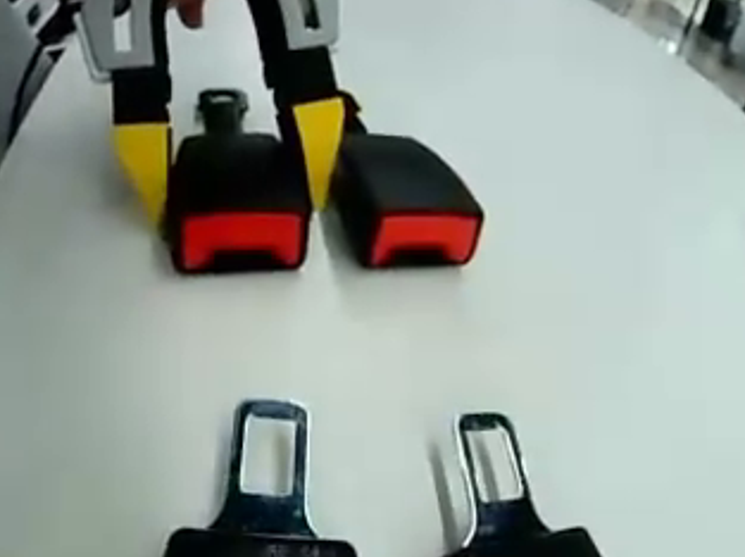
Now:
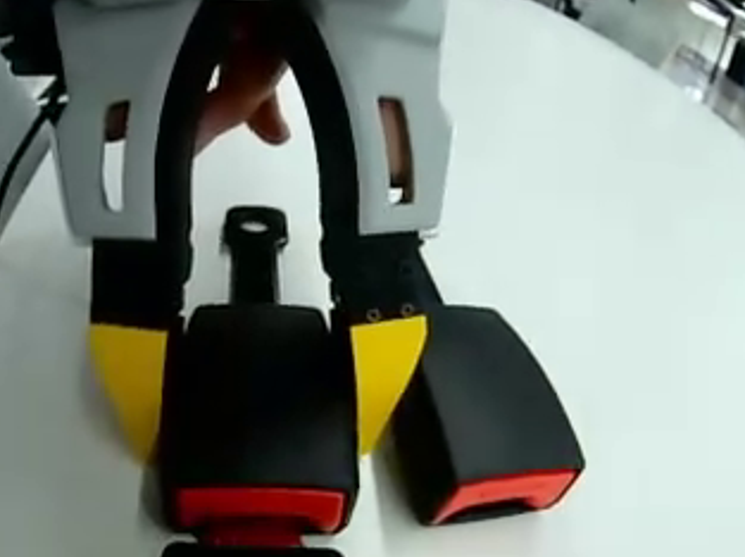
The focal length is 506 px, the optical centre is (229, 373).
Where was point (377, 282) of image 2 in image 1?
[307, 84]
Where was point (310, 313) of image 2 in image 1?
[265, 137]
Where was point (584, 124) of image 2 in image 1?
[519, 44]
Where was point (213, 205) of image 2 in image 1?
[191, 95]
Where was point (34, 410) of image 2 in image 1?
[60, 221]
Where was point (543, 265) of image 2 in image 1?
[464, 128]
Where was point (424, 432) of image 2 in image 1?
[356, 198]
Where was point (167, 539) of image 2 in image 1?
[169, 282]
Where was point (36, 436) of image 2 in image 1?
[63, 235]
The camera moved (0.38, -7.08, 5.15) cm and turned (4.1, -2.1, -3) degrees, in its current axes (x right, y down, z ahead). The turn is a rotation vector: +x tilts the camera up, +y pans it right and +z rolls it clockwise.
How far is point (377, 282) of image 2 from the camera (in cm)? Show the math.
Same point in image 1: (307, 84)
Lens distortion: too large to triangulate
Depth ≈ 12.9 cm
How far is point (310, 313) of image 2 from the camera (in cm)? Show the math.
Same point in image 1: (265, 137)
Lens distortion: too large to triangulate
Depth ≈ 16.1 cm
